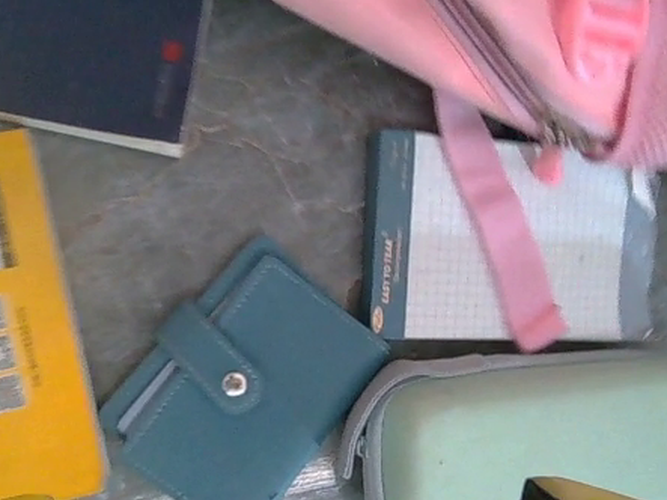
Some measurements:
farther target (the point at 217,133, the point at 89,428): The point at 217,133
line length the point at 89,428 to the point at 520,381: 6.9 inches
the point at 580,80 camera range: 9.1 inches
